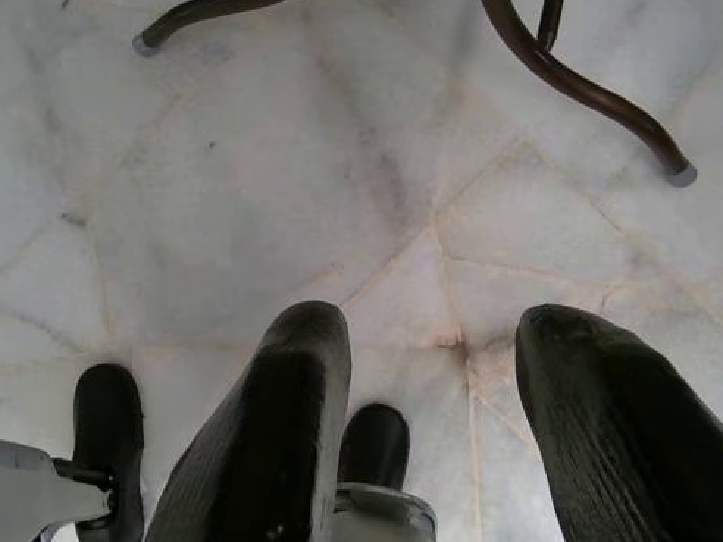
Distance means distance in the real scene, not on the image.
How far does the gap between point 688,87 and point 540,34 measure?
9.54 inches

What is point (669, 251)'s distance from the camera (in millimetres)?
662

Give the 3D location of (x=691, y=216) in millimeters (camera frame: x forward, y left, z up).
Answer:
(668, -367, 60)

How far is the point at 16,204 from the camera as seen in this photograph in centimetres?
69.0

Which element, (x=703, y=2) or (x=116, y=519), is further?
(x=703, y=2)

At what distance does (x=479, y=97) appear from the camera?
695 millimetres

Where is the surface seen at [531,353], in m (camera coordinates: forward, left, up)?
(0.096, -0.027, -0.013)

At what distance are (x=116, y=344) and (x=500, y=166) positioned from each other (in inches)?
18.87

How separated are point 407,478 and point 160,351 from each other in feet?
1.00

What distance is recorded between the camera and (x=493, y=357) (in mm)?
647

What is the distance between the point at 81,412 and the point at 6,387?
10.6 cm

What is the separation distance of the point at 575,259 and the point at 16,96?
689 millimetres

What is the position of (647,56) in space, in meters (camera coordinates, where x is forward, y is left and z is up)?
(0.698, -0.331, 0.249)

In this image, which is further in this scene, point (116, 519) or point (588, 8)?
point (588, 8)

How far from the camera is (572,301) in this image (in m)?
0.66

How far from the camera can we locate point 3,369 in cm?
66.1

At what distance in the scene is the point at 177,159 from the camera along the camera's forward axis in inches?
27.22

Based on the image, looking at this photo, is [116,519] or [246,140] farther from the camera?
[246,140]

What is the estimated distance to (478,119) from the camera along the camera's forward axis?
0.69 m

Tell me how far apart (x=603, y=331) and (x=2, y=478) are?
442mm

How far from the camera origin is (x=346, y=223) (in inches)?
26.57
